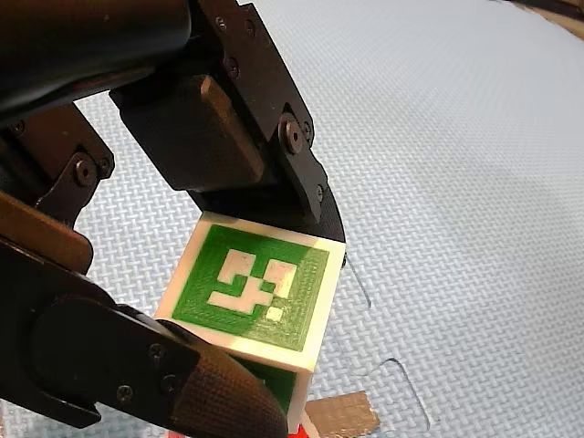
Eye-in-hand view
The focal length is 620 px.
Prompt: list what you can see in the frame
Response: Black gripper, green and white marker cube, textured light mat, small brown piece, a bit of red

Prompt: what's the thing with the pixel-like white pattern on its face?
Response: A cube with a fiducial marker

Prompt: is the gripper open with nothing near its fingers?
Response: No, there's a block right at the fingers.

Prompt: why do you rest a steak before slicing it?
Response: Resting lets the juices settle so less runs out when you cut it.

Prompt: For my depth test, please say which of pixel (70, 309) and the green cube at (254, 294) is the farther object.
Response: green cube at (254, 294)

